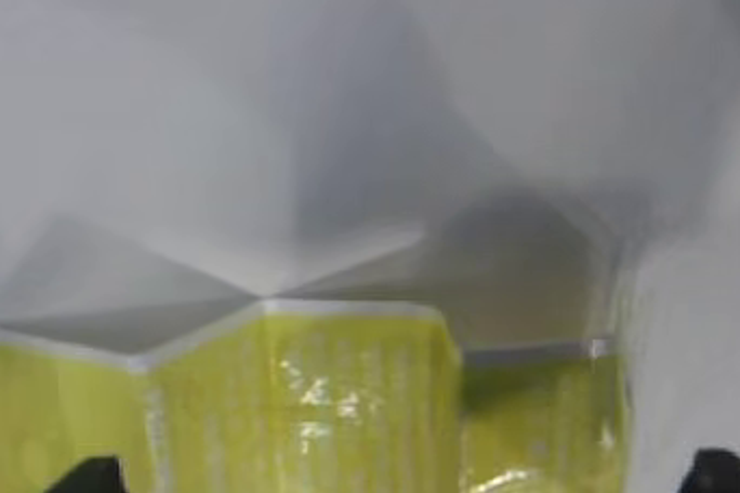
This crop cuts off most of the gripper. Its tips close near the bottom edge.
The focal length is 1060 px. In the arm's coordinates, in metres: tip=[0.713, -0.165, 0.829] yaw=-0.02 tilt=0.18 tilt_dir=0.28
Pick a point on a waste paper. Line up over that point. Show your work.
Waste paper: pixel (278, 424)
Spot straight below the gripper: (364, 375)
Gap right in the image ≈ -0.012 m
Gap up in the image ≈ -0.009 m
Image right, in the arm's axes = (cos(yaw), sin(yaw)) = (cos(-0.02), sin(-0.02)) = (1.000, -0.020)
Image up, in the arm's axes = (-sin(yaw), cos(yaw)) = (0.020, 1.000)
Move = gap right × image right + gap up × image up = -0.012 × (1.000, -0.020) + (-0.009) × (0.020, 1.000) = (-0.012, -0.009) m
Target = tip + move = (0.713, -0.165) + (-0.012, -0.009) = (0.701, -0.174) m
Length of the move = √((-0.012)² + (-0.009)²) = 0.015 m
Lined up to begin with (within 0.02 m)? 0.015 < 0.02, so yes
